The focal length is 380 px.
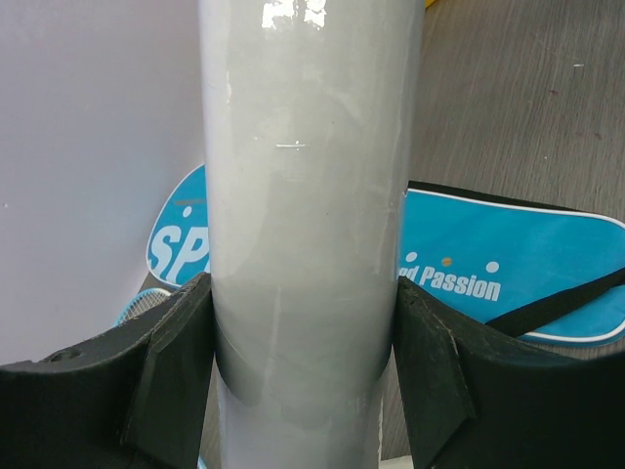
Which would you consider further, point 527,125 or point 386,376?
point 527,125

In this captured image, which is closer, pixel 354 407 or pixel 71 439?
pixel 71 439

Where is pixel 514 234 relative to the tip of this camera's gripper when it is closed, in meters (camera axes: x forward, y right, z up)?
(0.169, 0.171, 0.020)

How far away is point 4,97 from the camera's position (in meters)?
0.55

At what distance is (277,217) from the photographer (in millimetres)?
98

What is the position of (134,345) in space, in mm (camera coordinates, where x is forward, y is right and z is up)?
(79, -37, -23)

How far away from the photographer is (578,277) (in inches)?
10.83

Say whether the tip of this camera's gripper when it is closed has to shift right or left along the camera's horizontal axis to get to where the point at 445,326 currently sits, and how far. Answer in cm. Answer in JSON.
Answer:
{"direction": "right", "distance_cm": 3.5}

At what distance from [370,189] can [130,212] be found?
685 mm

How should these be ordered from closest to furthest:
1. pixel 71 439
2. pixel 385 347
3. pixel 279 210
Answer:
pixel 71 439, pixel 279 210, pixel 385 347

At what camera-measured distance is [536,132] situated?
0.37 m

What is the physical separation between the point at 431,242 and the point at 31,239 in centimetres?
59.0

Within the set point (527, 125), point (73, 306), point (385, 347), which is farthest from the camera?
point (73, 306)

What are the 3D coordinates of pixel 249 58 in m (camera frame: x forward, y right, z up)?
(0.091, -0.015, 0.043)

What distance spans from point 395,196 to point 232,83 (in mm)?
52

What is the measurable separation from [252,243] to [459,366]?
5.8cm

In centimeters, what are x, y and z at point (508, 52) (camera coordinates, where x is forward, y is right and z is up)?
(43.9, 22.5, 21.4)

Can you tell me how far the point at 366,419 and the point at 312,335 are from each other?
0.04 m

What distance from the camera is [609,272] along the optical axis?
265 mm

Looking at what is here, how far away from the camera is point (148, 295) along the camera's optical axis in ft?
2.11

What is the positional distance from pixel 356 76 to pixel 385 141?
18 mm

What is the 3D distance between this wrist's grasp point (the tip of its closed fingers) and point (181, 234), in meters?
0.55

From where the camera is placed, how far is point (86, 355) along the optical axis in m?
0.07

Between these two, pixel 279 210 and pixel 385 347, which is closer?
pixel 279 210

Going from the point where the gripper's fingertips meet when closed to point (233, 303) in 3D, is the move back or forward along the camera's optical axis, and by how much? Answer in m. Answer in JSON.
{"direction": "back", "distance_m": 0.039}

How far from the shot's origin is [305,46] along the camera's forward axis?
88 millimetres

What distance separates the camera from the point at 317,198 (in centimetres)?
9.7
